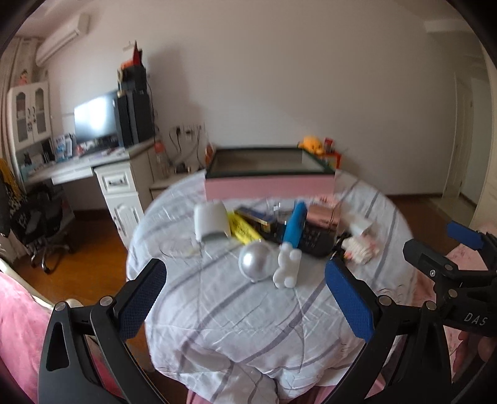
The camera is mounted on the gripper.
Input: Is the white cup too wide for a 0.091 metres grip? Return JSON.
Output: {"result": false}
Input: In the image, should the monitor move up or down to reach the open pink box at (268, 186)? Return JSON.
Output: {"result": "down"}
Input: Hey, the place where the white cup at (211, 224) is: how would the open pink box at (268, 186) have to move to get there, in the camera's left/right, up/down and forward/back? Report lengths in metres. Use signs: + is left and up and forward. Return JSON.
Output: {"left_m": 0.097, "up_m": -0.065, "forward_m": -0.112}
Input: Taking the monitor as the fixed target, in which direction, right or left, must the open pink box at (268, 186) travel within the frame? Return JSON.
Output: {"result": "left"}
